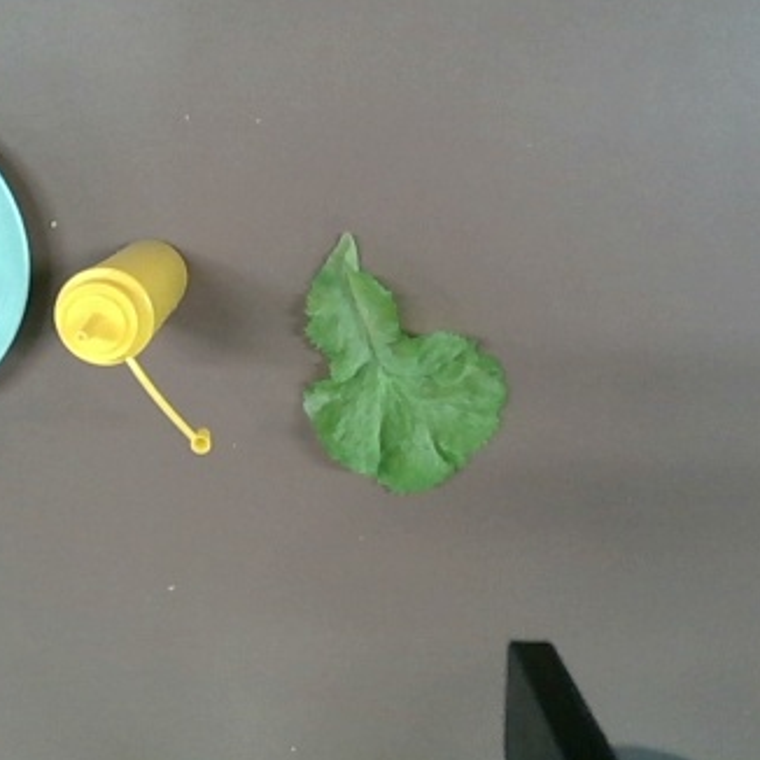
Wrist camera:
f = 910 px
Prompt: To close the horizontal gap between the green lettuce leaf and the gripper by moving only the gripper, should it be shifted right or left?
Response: right

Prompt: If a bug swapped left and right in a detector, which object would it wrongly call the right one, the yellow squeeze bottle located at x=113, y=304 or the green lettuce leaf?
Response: the yellow squeeze bottle

